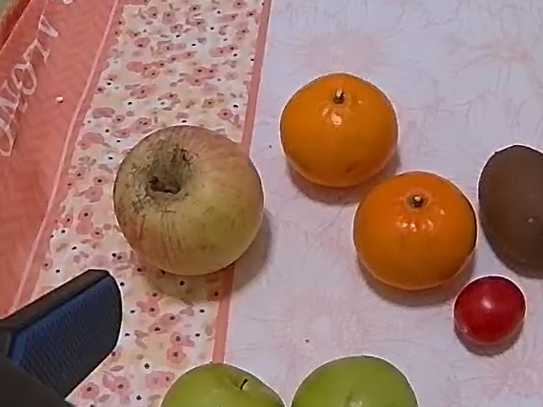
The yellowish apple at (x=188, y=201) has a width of 7.0 centimeters.
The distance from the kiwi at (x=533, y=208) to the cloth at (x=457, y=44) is 15.4 centimeters.
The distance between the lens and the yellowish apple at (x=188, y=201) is 31.4 centimeters.
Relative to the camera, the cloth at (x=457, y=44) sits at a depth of 45.5 centimeters.
